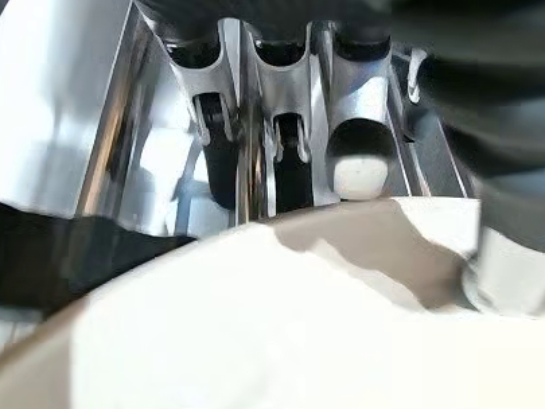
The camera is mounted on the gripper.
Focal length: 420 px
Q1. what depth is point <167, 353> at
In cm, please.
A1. 9 centimeters.

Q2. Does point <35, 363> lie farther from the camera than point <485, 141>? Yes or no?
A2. Yes.

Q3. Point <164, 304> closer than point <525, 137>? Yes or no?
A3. No.

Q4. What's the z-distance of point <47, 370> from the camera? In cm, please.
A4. 9 centimeters.

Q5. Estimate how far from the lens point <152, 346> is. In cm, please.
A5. 9 centimeters.

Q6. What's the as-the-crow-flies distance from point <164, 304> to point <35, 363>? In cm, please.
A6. 3 centimeters.

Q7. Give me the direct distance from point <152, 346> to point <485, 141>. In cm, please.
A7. 8 centimeters.

